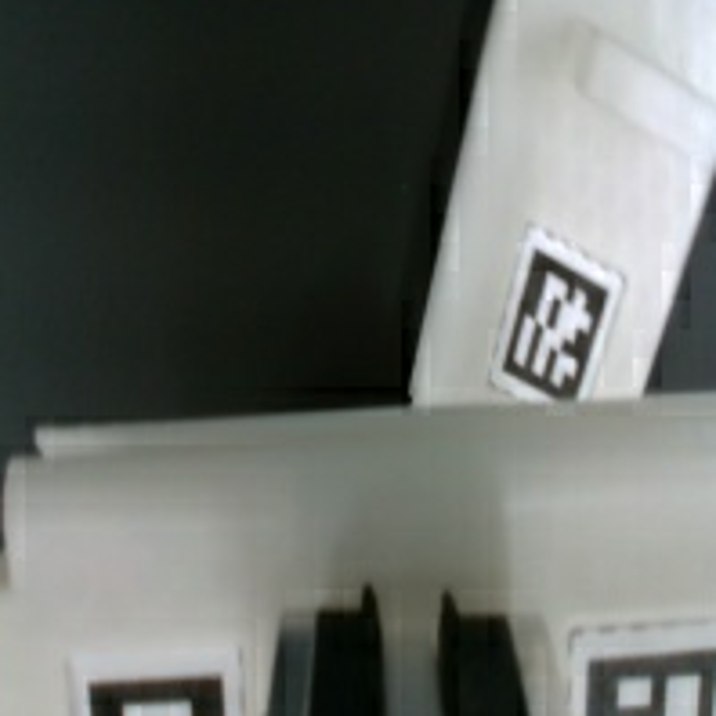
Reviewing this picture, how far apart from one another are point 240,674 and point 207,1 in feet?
0.324

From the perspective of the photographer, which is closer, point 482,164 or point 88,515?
point 88,515

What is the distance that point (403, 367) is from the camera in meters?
0.161

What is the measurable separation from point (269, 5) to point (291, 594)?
92mm

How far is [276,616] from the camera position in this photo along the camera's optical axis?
0.083 metres

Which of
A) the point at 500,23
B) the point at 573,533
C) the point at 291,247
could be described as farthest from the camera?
the point at 291,247

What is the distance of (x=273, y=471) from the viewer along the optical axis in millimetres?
81

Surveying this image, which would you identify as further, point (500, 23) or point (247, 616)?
point (500, 23)

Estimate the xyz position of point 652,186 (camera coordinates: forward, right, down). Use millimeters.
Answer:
(131, 69, -23)

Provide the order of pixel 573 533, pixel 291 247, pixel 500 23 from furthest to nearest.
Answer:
pixel 291 247 → pixel 500 23 → pixel 573 533

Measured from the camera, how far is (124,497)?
3.22 inches

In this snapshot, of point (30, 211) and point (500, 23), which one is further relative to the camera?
point (30, 211)

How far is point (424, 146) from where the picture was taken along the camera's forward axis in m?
0.147

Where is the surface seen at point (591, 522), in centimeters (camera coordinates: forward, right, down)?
(8.1, 3.3, 1.3)

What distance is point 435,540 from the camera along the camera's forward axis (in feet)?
0.267

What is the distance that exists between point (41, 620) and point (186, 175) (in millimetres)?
85

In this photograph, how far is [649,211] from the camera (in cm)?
13.3

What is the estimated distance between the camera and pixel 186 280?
0.527 feet

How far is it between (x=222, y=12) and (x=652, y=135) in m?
0.104

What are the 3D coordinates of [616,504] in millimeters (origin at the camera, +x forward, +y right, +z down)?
(80, 37, 12)

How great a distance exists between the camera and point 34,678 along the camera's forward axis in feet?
0.281
